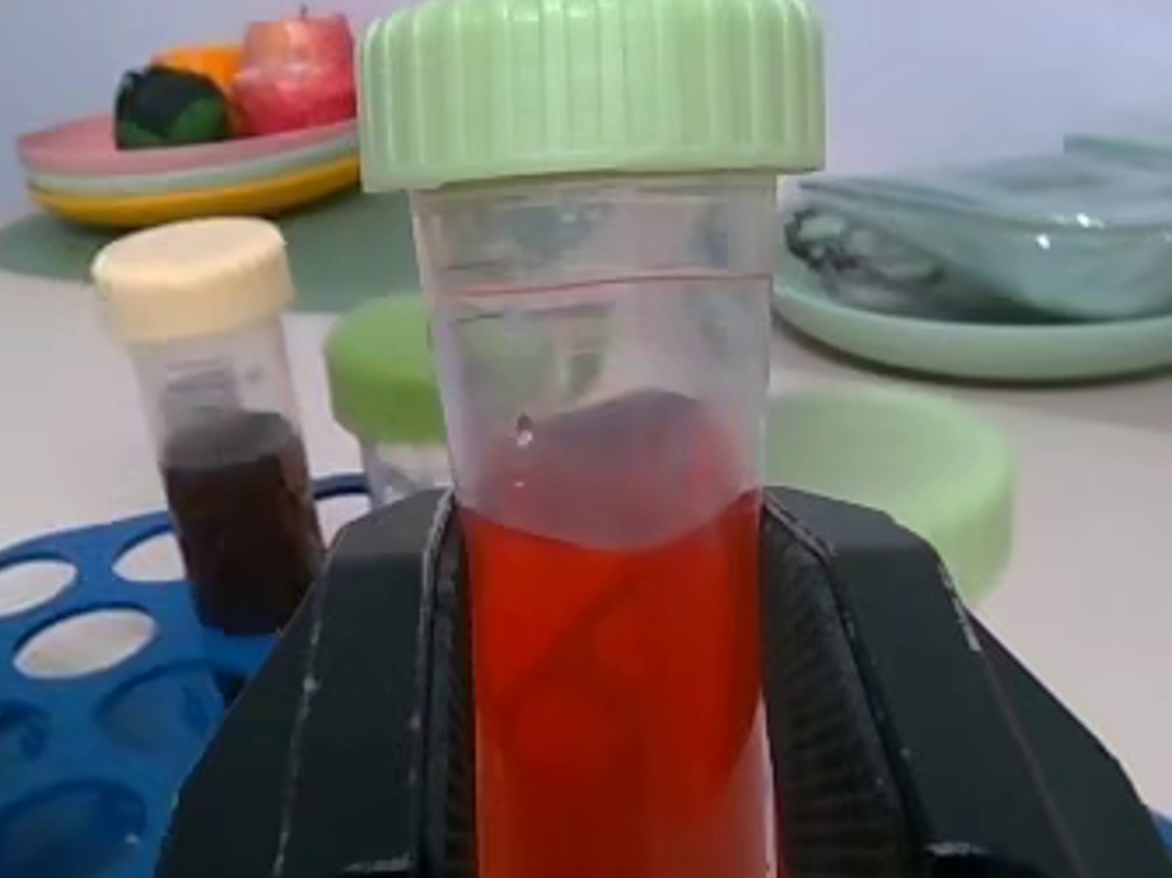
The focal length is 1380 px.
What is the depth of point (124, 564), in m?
0.309
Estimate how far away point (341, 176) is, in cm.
71.8
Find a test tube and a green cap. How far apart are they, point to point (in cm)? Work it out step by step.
Test tube: at (592, 138), depth ~ 8.7 cm
Green cap: at (624, 71), depth ~ 8.7 cm
Offset across the image ~ 0.5 cm
Depth offset = 8.7 - 8.7 = 0.0 cm
Distance = sqrt(offset across the image**2 + depth offset**2) = sqrt(0.5**2 + 0.0**2) = 0.5 cm
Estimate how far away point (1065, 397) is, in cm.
42.8
